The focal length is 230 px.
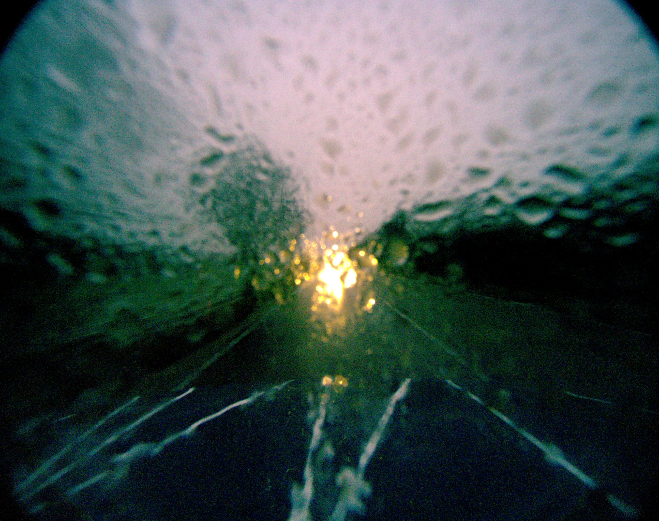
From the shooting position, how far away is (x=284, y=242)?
3418 centimetres

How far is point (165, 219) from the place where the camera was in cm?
793

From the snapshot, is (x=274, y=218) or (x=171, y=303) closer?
(x=274, y=218)

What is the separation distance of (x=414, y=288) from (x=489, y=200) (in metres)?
11.6

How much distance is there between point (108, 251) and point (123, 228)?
2593mm

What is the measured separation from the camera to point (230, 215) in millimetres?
15394

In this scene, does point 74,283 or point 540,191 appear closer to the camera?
point 74,283

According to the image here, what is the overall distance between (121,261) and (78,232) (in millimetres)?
1922

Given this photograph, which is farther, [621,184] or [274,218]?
[274,218]

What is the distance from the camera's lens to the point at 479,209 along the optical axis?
63.5 ft

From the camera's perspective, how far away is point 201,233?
14.0m

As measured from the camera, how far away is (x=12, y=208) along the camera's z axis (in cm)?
408

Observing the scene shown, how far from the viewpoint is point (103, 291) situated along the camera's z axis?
110ft

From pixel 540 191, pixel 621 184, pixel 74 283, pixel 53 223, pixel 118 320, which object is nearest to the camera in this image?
pixel 74 283

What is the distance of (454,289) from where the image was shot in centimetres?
1153

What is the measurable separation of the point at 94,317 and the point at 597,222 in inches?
1191

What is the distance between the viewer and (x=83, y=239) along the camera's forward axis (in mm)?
5002

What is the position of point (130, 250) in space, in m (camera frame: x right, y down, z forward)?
(-5.41, -0.35, 6.25)

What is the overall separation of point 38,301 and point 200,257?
10.1 ft

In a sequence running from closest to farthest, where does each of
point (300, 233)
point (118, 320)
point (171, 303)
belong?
point (118, 320)
point (171, 303)
point (300, 233)

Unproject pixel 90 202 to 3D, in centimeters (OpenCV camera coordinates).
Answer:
(-589, -148, 567)

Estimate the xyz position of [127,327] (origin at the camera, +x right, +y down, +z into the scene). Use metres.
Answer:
(-11.24, 3.57, 12.82)

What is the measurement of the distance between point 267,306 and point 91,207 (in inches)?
229
